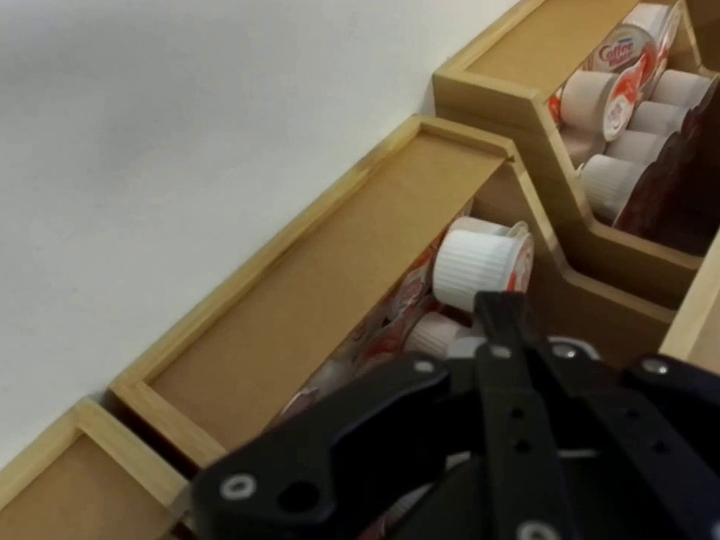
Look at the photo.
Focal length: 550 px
Give a pixel on any bin, and its distance along the optical axis in metres. Answer: x=333, y=292, 0.183 m
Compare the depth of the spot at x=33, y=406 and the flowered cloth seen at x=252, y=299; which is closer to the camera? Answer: not in frame
How far is the spot at x=394, y=239 away from the spot at x=418, y=192 in metres? Digits only. Answer: 0.026
Which is nearest the camera out of the spot at x=310, y=83 and the spot at x=669, y=122? Answer: spot at x=310, y=83
